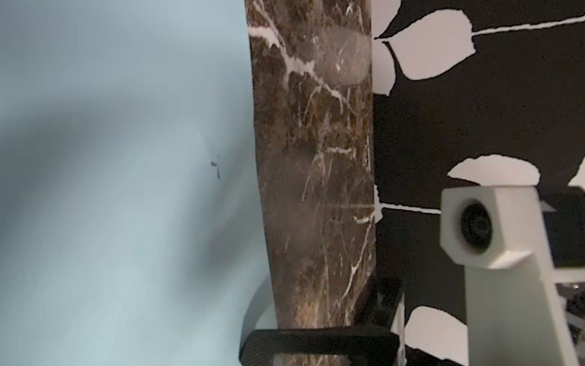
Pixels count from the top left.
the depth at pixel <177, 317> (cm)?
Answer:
14.5 cm
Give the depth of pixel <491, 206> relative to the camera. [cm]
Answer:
17.3 cm
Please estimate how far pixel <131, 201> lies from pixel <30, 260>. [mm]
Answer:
36 mm
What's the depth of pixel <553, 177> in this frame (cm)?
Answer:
56.3 cm
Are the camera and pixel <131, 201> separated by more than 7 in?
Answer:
no
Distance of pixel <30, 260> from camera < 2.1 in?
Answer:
no
